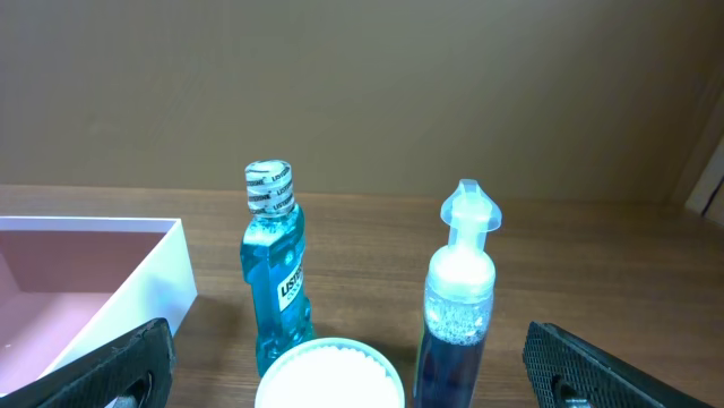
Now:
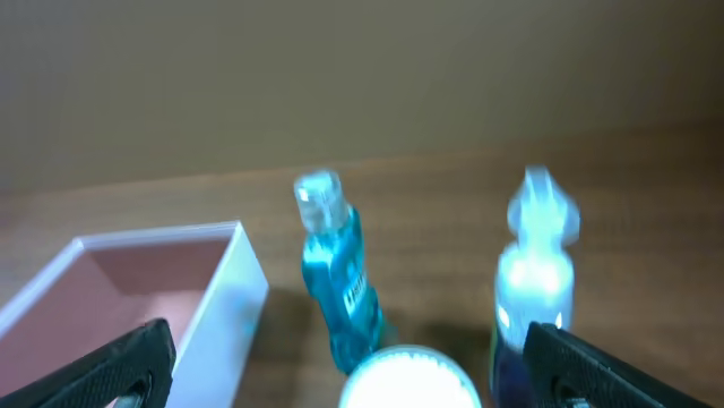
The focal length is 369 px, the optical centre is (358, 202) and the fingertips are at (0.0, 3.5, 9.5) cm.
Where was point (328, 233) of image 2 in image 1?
[272, 216]
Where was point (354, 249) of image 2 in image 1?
[295, 241]
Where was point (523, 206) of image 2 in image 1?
[454, 203]
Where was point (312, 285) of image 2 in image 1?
[249, 268]
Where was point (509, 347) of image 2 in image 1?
[436, 339]
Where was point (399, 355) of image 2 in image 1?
[326, 347]
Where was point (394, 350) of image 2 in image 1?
[321, 342]
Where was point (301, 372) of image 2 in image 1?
[219, 378]
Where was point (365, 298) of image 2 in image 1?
[299, 297]
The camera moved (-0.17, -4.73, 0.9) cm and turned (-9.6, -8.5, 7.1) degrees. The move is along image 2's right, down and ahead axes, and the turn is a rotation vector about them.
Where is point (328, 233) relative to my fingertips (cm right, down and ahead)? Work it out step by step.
Same point in image 1: (272, 216)
Lens distortion: small
Without the rotation = (272, 216) rotated by (9.6, 8.5, -7.1) degrees = (326, 161)
Shift in y = 161 − 233 = -72 px
Pixels from centre = 161 − 202 = -41 px
Depth = (focal length × move down − pixels from centre × move ahead) / shift = (369 × (-4.73) − (-41) × 0.9) / (-72) = (-1745.37 − (-36.9)) / (-72) = -1708.47 / (-72) = 23.7 cm
Right of the camera = (x − centre x) × depth / focal length = (328 − 358) × 23.7 / 369 = -1.9 cm
Down from the camera = (y − centre y) × depth / focal length = (233 − 202) × 23.7 / 369 = 2.0 cm
Offset = (right, down, depth) − fingertips = (-1.9, 2.0, 23.7) − (0.0, 3.5, 9.5) = (-1.9, -1.5, 14.2) cm
Would the fingertips close on that exact spot? no
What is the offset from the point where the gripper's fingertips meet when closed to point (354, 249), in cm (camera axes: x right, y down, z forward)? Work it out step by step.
Same point in image 1: (295, 241)
Lens distortion: small
Without the rotation = (295, 241) rotated by (9.6, 8.5, -7.1) degrees = (352, 183)
Shift in y = 183 − 249 = -66 px
Pixels from centre = 183 − 202 = -19 px
Depth = (focal length × move down − pixels from centre × move ahead) / shift = (369 × (-4.73) − (-19) × 0.9) / (-66) = (-1745.37 − (-17.1)) / (-66) = -1728.27 / (-66) = 26.2 cm
Right of the camera = (x − centre x) × depth / focal length = (354 − 358) × 26.2 / 369 = -0.3 cm
Down from the camera = (y − centre y) × depth / focal length = (249 − 202) × 26.2 / 369 = 3.3 cm
Offset = (right, down, depth) − fingertips = (-0.3, 3.3, 26.2) − (0.0, 3.5, 9.5) = (-0.3, -0.2, 16.7) cm
Would the fingertips close on that exact spot? no
